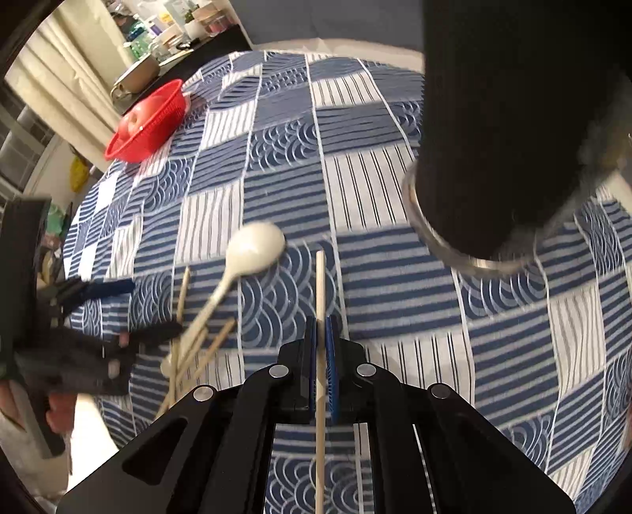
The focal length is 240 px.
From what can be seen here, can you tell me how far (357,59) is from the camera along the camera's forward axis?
25.1 centimetres

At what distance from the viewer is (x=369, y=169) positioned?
17.9 cm

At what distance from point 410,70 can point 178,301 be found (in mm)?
364

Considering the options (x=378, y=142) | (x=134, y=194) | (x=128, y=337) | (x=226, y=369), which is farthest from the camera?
(x=134, y=194)

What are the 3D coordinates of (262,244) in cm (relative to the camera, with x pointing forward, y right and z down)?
(16.9, -3.7, -1.3)

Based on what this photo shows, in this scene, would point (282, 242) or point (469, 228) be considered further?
point (282, 242)

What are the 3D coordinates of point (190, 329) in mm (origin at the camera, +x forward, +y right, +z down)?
(168, -98, 53)

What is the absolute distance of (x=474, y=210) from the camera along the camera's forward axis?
0.313 feet

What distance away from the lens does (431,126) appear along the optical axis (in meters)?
0.090

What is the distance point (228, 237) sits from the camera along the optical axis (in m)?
0.191

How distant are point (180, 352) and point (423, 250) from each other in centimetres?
19.7

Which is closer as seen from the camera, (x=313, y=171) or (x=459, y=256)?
(x=459, y=256)

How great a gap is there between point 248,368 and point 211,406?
95mm

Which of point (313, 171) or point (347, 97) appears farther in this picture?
point (347, 97)

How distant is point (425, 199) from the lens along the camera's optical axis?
13.4 cm

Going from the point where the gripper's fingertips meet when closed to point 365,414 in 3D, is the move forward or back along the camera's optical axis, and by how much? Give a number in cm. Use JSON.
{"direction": "back", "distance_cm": 6.3}

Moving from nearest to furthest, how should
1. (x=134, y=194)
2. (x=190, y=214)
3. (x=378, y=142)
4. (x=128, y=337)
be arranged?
(x=128, y=337) < (x=378, y=142) < (x=190, y=214) < (x=134, y=194)

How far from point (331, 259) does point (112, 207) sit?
14.84 inches

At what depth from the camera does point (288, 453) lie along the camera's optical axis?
4.86 inches

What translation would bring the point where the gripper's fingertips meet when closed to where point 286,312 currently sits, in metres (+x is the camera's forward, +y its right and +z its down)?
(0.028, -0.020, -0.004)

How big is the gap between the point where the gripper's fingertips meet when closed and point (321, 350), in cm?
1.6

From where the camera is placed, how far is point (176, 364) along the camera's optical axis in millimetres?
161

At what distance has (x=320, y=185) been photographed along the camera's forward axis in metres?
0.186

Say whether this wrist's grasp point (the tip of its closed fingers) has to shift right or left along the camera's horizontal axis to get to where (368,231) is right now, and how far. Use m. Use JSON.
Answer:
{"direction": "right", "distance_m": 0.035}

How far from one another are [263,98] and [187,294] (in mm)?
256

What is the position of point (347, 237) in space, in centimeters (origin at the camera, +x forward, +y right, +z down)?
(16.5, 2.2, -1.7)

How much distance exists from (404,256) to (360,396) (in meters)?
0.101
